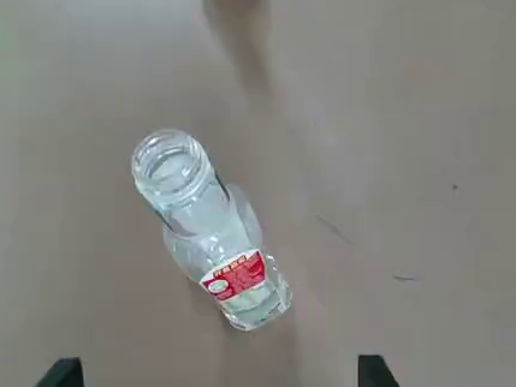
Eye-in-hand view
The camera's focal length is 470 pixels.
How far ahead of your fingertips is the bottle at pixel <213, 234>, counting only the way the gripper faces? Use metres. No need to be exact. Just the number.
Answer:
0.12
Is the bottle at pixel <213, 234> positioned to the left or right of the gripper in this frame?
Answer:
left
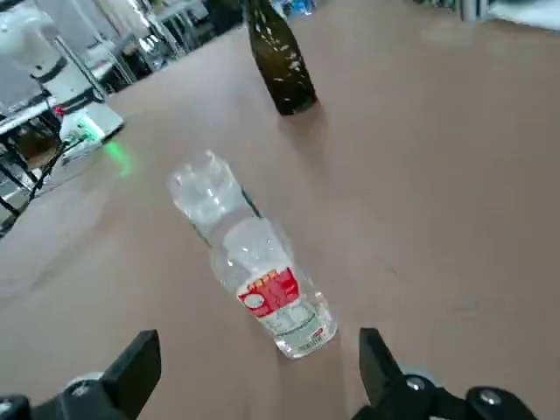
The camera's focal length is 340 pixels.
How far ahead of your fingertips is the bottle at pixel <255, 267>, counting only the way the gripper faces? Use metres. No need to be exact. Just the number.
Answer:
0.06
